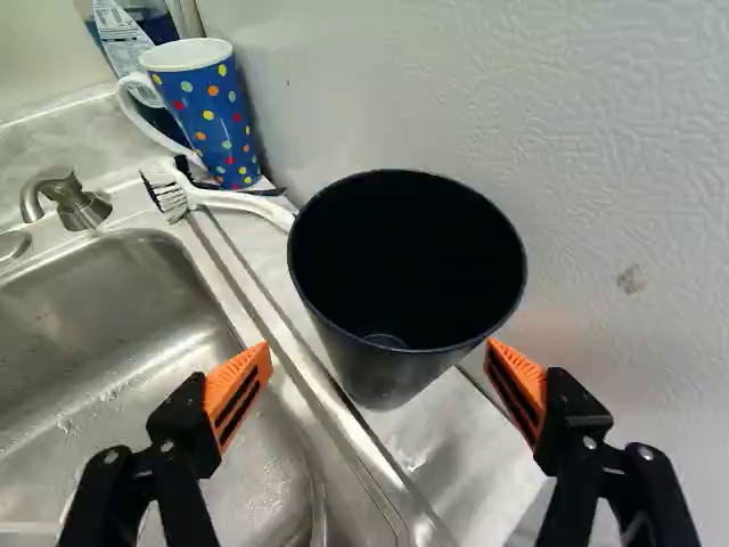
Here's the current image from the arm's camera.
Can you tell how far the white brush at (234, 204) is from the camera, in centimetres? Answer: 32.5 centimetres
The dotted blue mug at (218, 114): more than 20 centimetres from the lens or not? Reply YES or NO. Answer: YES
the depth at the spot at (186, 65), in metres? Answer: 0.243 metres
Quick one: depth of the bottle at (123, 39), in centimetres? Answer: 26.8 centimetres
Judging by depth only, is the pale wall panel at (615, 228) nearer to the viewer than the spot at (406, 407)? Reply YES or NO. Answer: YES
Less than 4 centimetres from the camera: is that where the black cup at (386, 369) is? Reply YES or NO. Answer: NO
